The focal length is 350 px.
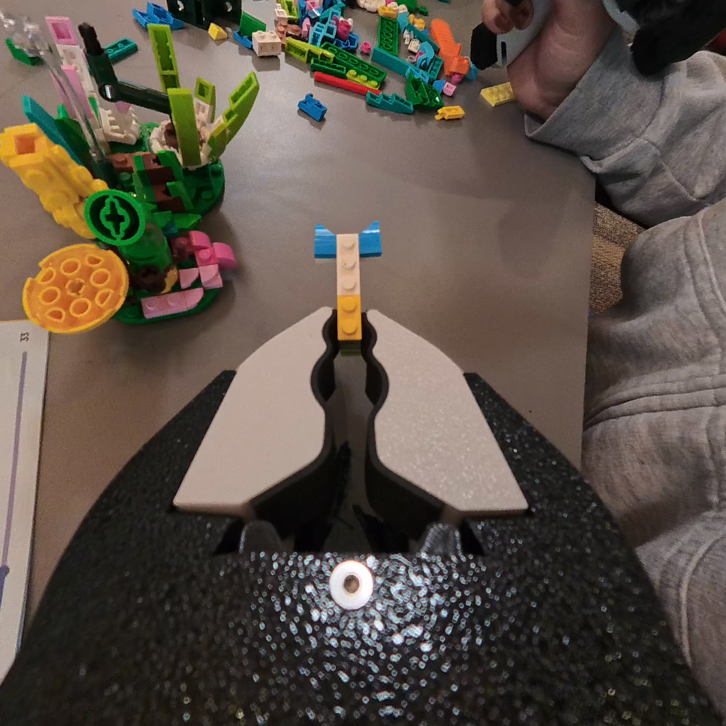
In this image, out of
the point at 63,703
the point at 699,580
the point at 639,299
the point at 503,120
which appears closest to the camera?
the point at 63,703

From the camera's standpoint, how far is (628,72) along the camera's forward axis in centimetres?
22.5

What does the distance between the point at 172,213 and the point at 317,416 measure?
10.6 centimetres

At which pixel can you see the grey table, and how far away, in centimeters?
[404,192], 21.1 centimeters

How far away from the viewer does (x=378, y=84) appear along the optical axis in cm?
23.2

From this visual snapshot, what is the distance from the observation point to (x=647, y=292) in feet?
0.699

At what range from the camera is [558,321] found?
208 millimetres

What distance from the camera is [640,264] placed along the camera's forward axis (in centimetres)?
22.6

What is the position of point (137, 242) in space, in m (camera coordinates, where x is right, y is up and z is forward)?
(-0.073, 0.039, 0.109)

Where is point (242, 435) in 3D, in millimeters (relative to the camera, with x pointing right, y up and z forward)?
(-26, -15, 77)

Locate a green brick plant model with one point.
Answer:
(126,192)

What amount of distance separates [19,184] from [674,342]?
1.043 feet

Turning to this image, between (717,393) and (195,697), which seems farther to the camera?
(717,393)

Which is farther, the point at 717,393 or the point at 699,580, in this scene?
the point at 717,393

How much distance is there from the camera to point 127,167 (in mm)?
146

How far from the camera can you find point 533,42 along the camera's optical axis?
0.230 meters

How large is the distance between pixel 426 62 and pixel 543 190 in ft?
0.439

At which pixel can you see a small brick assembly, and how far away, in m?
[348,278], 0.121 m

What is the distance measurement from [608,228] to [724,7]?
5.127 ft

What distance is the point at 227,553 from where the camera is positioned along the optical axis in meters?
0.062
